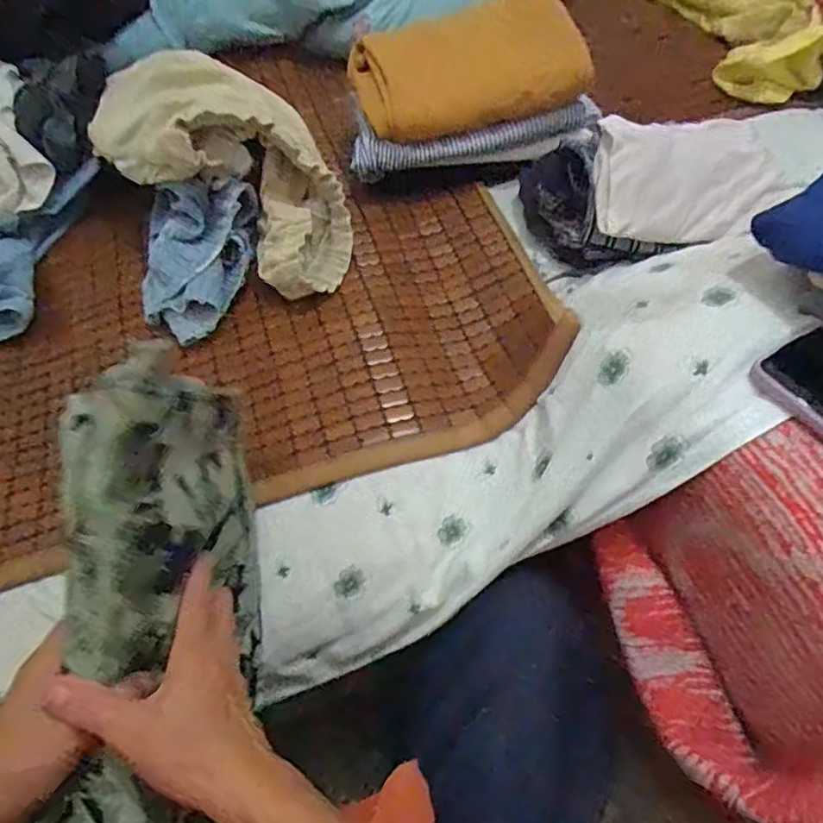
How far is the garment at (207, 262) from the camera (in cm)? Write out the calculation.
Endpoints: (206, 180), (187, 346)
Physical size: about 17.1 cm
Apparent size = sqrt((206 - 187)^2 + (346 - 180)^2) = 167 px
Focal length: about 610 px
Distance = focal length * physical size / apparent size = 610 * 17.1 / 167 = 62.5 cm
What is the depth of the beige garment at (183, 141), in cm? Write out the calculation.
Endpoints: (108, 78), (351, 261)
Physical size: about 31.2 cm
Apparent size = sqrt((351 - 108)^2 + (261 - 78)^2) = 304 px
Distance = focal length * physical size / apparent size = 610 * 31.2 / 304 = 62.6 cm
